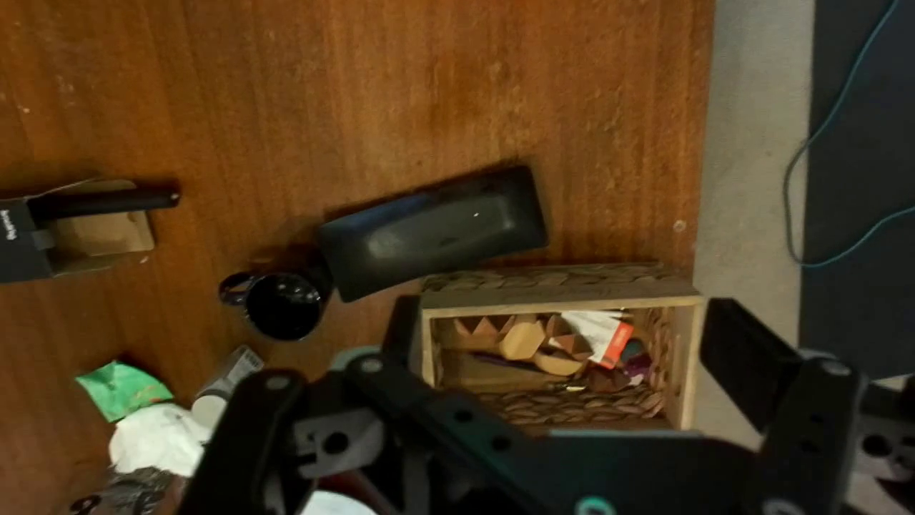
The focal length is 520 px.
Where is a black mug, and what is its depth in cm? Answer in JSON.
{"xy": [281, 297], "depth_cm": 59.9}
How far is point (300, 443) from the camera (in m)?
0.103
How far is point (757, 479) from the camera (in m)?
0.075
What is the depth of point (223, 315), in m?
0.658
